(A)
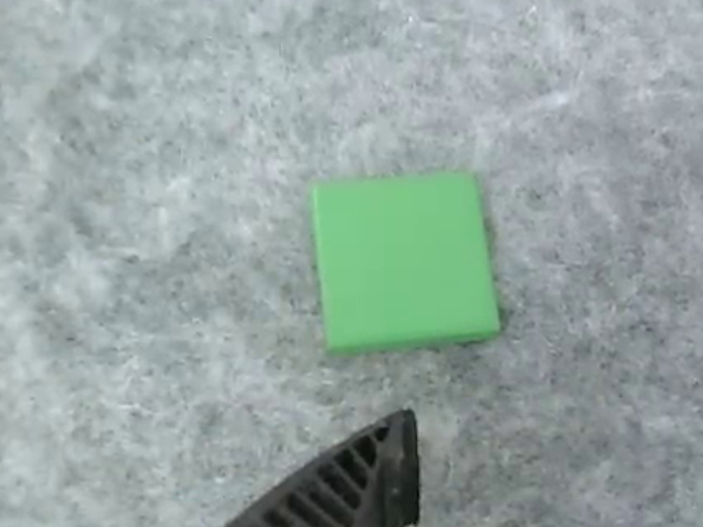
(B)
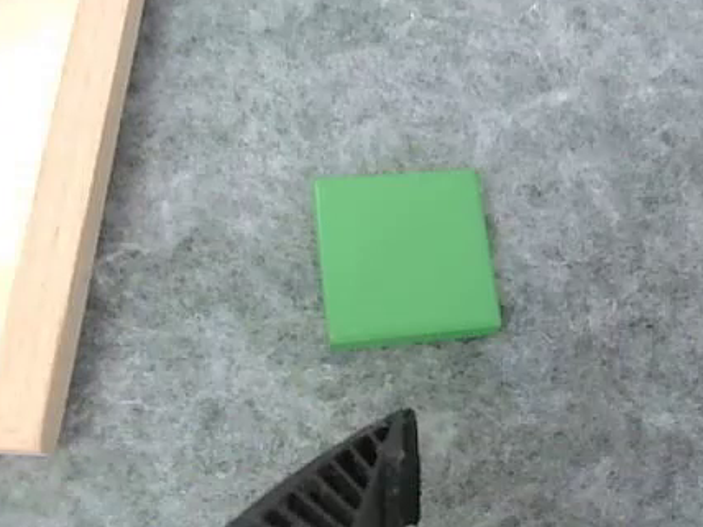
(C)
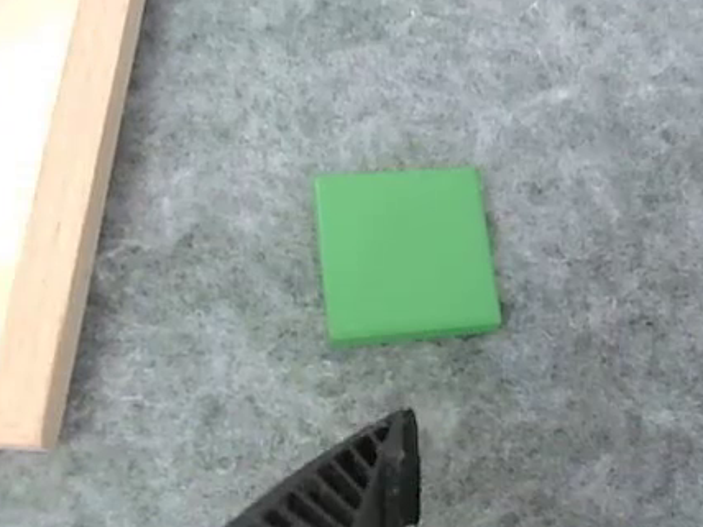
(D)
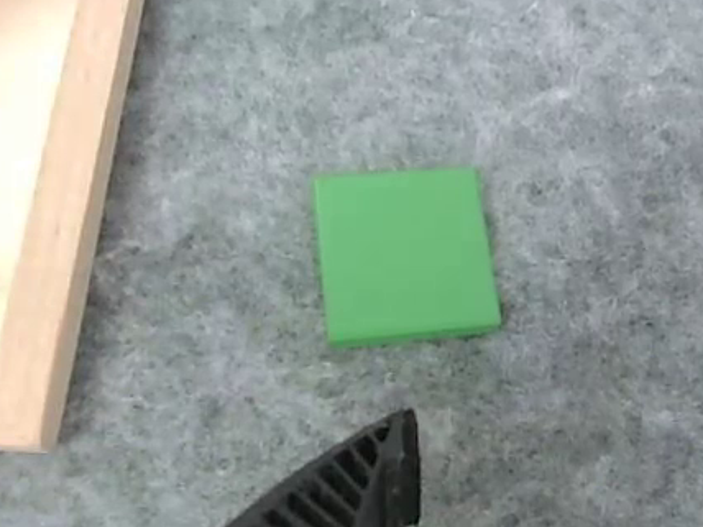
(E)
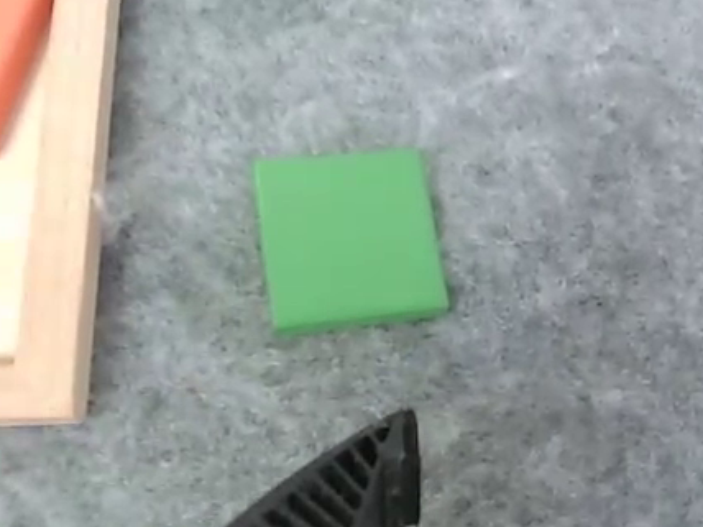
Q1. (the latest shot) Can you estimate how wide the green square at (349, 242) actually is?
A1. 1.4 inches.

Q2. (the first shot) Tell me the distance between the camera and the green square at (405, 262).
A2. 6.1 inches.

